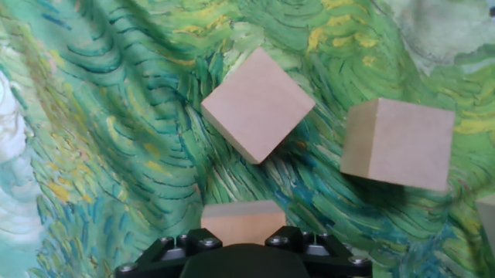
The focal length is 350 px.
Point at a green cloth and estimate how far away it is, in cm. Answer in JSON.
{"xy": [114, 64], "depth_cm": 28.2}
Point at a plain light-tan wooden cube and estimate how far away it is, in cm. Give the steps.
Location: (397, 142)
Edges: (392, 182), (405, 103)
Apparent size = √((405 − 392)² + (182 − 103)²) = 80 px
Real size ≈ 5.6 cm
Distance from the camera = focal length × real size ÷ apparent size = 350 × 5.6 ÷ 80 = 24.5 cm
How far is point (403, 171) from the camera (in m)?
0.241
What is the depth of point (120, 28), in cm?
26.5
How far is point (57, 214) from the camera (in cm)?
27.6
